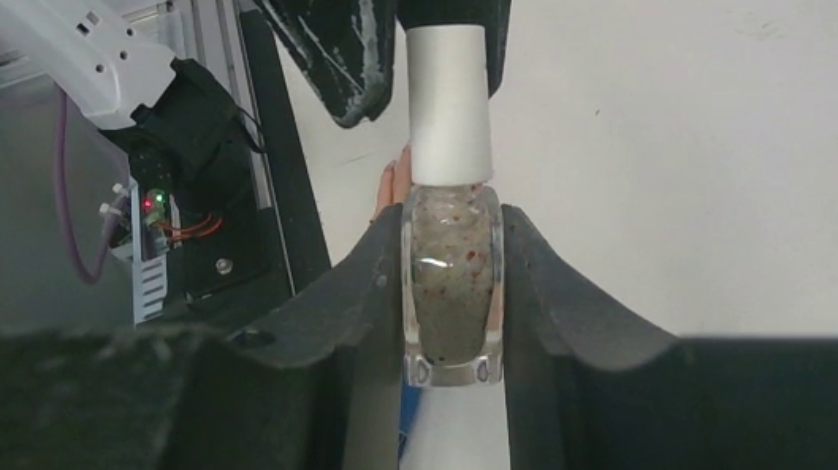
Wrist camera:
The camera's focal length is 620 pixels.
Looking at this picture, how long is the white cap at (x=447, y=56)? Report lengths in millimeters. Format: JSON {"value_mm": 31}
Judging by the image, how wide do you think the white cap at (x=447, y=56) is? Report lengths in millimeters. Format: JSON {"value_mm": 15}
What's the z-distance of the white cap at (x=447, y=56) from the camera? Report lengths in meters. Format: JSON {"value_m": 0.118}
